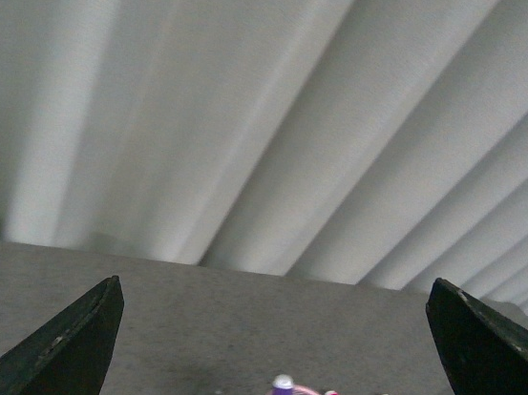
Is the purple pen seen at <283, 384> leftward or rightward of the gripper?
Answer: Right!
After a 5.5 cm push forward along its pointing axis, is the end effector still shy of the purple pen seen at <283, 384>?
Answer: Yes
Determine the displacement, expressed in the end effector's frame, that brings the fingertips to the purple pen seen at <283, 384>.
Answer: Right: 2.6 cm / down: 18.5 cm / forward: 10.6 cm
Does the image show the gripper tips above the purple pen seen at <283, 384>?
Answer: Yes
